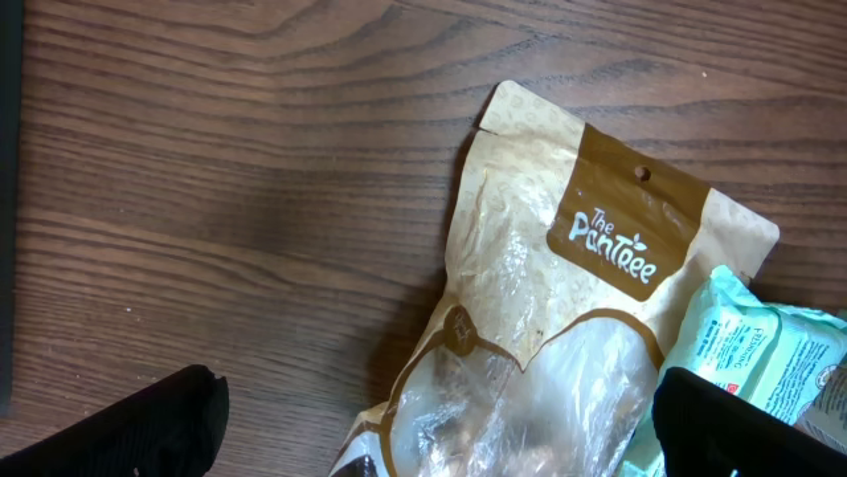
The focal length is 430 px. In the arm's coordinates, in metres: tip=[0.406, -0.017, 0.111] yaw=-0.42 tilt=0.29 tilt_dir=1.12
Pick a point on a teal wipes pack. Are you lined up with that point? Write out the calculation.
Teal wipes pack: at (765, 349)
Where the gripper would land: (421, 269)
Error right in the image ≈ 0.147 m
Error up in the image ≈ -0.024 m
Image right, in the arm's axes = (cos(yaw), sin(yaw)) = (cos(-0.42), sin(-0.42)) = (0.913, -0.408)
Image up, in the arm's axes = (-sin(yaw), cos(yaw)) = (0.408, 0.913)
Move = error right * image right + error up * image up = 0.147 * (0.913, -0.408) + (-0.024) * (0.408, 0.913) = (0.124, -0.082) m
Goal = tip + move = (0.406, -0.017) + (0.124, -0.082) = (0.530, -0.099) m
Length of the move = sqrt(0.124^2 + (-0.082)^2) = 0.149 m
Lined up (within 0.02 m)? 0.149 >= 0.02, so no
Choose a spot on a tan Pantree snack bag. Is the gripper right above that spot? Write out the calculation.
Tan Pantree snack bag: at (592, 233)
Where the gripper would land: (421, 269)
Error right in the image ≈ 0.072 m
Error up in the image ≈ 0.023 m
Image right, in the arm's axes = (cos(yaw), sin(yaw)) = (cos(-0.42), sin(-0.42)) = (0.913, -0.408)
Image up, in the arm's axes = (-sin(yaw), cos(yaw)) = (0.408, 0.913)
Move = error right * image right + error up * image up = 0.072 * (0.913, -0.408) + 0.023 * (0.408, 0.913) = (0.075, -0.008) m
Goal = tip + move = (0.406, -0.017) + (0.075, -0.008) = (0.481, -0.025) m
Length of the move = sqrt(0.075^2 + (-0.008)^2) = 0.075 m
Lined up (within 0.02 m)? 0.075 >= 0.02, so no
